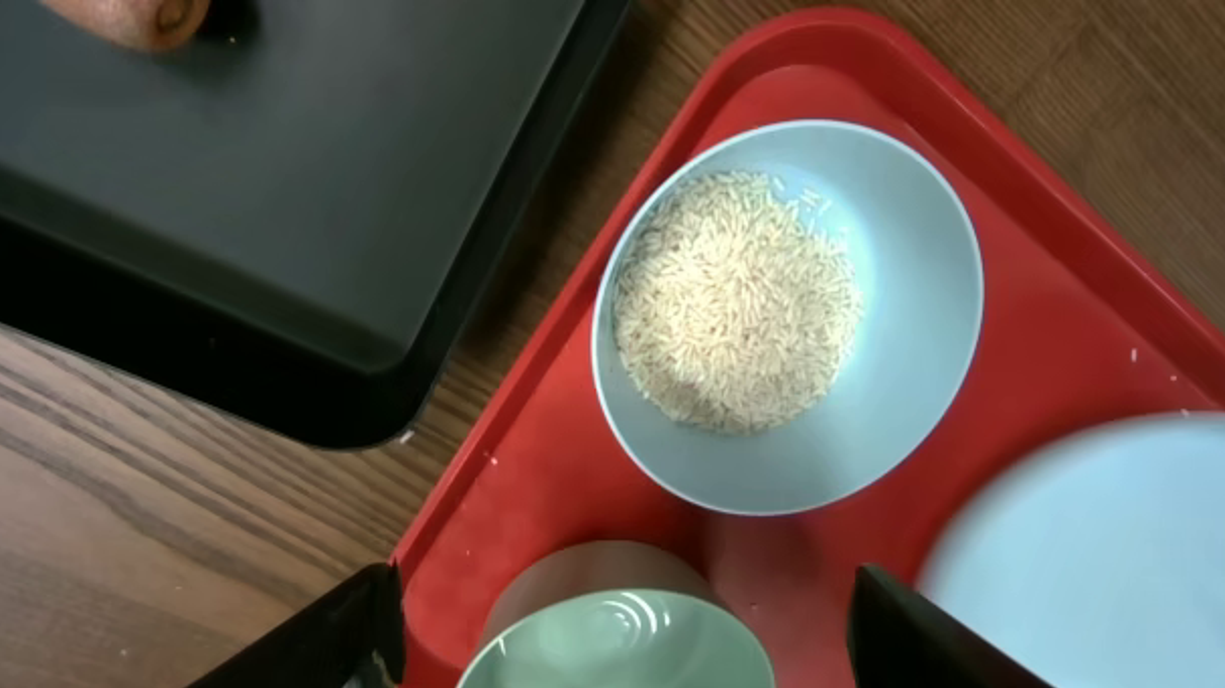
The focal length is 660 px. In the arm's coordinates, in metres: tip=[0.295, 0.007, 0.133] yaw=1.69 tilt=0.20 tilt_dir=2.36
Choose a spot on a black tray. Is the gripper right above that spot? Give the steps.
Black tray: at (140, 296)
Going straight down, the gripper lands at: (563, 336)
Error right in the image: about -0.129 m
Error up in the image: about 0.017 m
Image right, in the arm's axes = (cos(yaw), sin(yaw)) = (cos(1.69), sin(1.69)) = (-0.119, 0.993)
Image up, in the arm's axes = (-sin(yaw), cos(yaw)) = (-0.993, -0.119)
Move = error right * image right + error up * image up = -0.129 * (-0.119, 0.993) + 0.017 * (-0.993, -0.119) = (-0.002, -0.130) m
Goal = tip + move = (0.295, 0.007) + (-0.002, -0.130) = (0.293, -0.123) m
Length of the move = sqrt((-0.002)^2 + (-0.130)^2) = 0.130 m
Lined up (within 0.02 m)? 0.130 >= 0.02, so no
